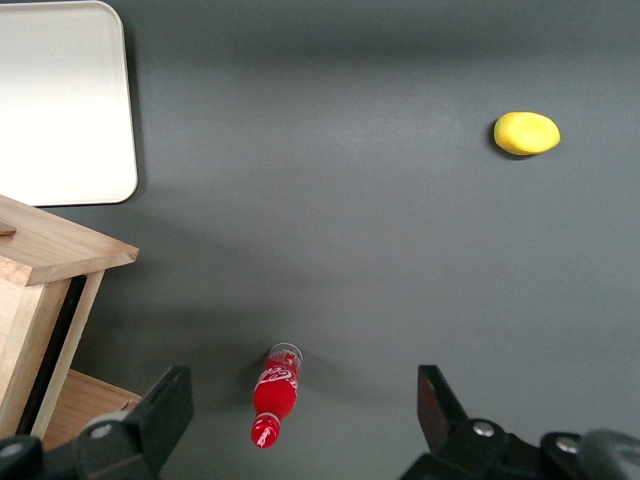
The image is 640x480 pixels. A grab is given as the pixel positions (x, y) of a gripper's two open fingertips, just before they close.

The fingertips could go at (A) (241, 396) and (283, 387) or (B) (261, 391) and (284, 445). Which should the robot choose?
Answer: B

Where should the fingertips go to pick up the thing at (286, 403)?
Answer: [[236, 409], [301, 414]]

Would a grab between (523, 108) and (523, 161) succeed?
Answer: Yes

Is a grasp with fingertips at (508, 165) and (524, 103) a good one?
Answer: Yes

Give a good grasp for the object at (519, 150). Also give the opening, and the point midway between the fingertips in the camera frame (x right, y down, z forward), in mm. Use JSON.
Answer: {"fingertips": [[520, 162], [525, 107]], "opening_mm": 74, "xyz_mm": [273, -145, 527]}

